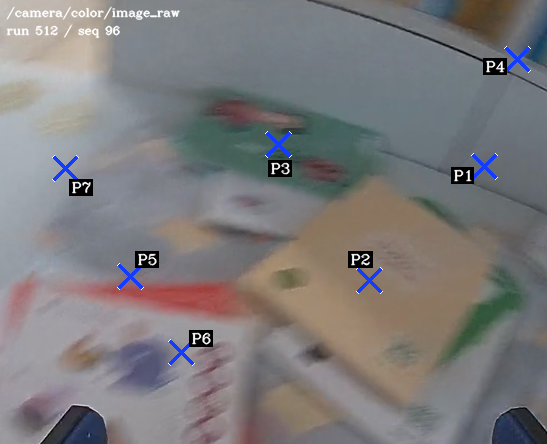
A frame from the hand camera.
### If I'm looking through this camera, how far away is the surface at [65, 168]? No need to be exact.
The camera is 45cm from the surface at [65, 168].

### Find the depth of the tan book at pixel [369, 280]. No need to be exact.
Roughly 39cm from the viewpoint.

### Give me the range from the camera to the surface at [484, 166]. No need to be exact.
The surface at [484, 166] sits about 58cm away.

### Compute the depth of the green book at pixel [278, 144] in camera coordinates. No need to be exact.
Looks like 52cm.

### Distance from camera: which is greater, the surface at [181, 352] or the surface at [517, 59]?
The surface at [517, 59] is more distant.

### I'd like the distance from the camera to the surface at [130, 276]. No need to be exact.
Approximately 36cm.

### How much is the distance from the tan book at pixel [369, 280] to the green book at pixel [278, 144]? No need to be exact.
It comes to 21cm.

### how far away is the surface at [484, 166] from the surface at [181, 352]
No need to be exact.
It's about 48cm.

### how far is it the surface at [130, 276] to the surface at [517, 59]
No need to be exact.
Estimated: 49cm.

